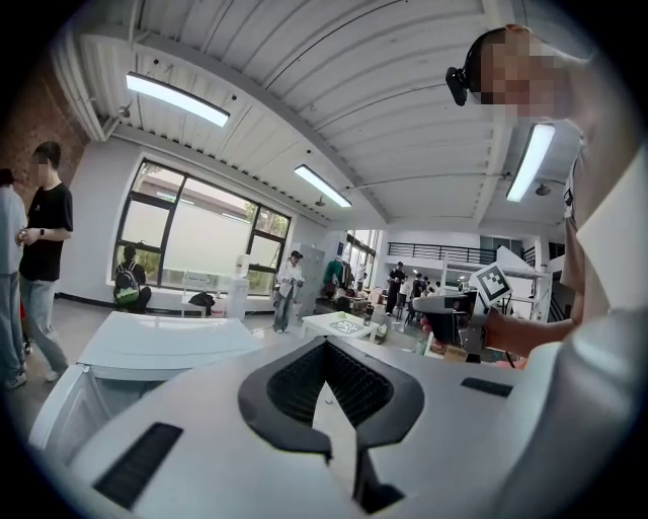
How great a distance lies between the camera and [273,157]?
2139 millimetres

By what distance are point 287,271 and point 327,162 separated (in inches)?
75.16

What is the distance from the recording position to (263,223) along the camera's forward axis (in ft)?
11.738

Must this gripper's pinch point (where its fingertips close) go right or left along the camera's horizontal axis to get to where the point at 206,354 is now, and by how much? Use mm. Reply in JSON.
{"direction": "left", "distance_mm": 286}

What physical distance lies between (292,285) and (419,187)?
2.791 metres

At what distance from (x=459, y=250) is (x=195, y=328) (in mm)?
7971

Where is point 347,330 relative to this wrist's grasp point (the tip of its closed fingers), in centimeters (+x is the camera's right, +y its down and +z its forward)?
(23.1, 64.5, 134.4)

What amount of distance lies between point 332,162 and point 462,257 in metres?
6.816

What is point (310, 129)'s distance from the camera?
1.471 metres

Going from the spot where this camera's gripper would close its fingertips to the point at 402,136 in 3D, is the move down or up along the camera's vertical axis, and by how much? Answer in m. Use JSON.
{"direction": "up", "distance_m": 1.465}

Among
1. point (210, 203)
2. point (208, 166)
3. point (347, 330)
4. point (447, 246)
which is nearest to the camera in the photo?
point (347, 330)

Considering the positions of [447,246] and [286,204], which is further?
[447,246]

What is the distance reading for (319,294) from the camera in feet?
15.200

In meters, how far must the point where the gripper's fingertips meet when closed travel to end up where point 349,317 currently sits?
1.984

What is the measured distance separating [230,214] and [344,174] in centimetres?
253.1

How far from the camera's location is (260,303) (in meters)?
3.251

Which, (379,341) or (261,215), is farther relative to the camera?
(261,215)

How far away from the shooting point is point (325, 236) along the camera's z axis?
15.678 ft

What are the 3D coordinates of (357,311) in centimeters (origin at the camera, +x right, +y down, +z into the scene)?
(102.3, 151.8, 444.7)

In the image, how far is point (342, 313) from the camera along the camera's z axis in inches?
82.55

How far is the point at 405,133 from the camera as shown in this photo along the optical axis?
1278 mm

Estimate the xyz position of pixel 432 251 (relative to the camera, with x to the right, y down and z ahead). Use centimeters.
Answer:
(486.3, -43.0, 602.0)

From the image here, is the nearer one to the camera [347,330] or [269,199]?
[347,330]

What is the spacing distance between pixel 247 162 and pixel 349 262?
4.213 meters

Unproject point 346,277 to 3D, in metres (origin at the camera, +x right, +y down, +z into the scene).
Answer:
(0.750, 0.520, 4.996)

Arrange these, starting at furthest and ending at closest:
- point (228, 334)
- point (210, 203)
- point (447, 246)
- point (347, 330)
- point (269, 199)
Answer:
point (447, 246), point (269, 199), point (210, 203), point (347, 330), point (228, 334)

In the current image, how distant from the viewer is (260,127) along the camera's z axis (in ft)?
4.971
